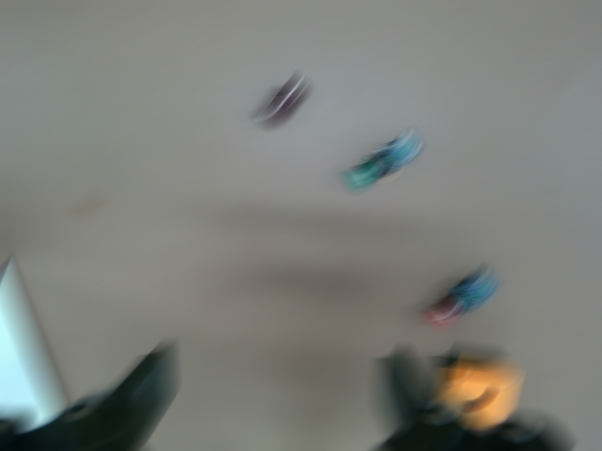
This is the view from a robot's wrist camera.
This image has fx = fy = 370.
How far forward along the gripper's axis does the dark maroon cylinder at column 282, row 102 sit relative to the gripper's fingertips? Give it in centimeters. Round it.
32 centimetres

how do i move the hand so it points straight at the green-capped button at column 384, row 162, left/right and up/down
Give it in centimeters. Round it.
right 12 centimetres / up 11 centimetres

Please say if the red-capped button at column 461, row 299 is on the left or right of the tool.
right

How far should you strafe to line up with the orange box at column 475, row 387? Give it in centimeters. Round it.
right 24 centimetres

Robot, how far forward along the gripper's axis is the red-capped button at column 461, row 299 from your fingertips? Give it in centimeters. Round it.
33 centimetres

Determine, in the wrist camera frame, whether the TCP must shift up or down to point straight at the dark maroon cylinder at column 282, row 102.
up

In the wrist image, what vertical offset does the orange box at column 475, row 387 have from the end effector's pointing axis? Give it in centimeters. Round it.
down 19 centimetres

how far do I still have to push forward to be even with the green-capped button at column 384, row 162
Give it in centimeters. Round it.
32 centimetres

